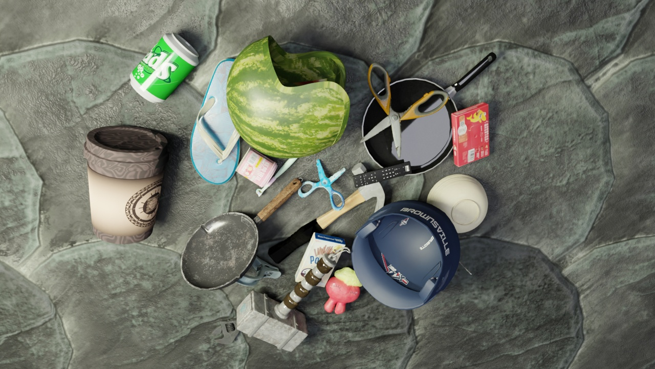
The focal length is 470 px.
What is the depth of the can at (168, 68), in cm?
100.5
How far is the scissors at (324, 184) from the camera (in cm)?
111.6
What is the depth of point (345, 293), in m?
1.191
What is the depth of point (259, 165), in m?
1.057
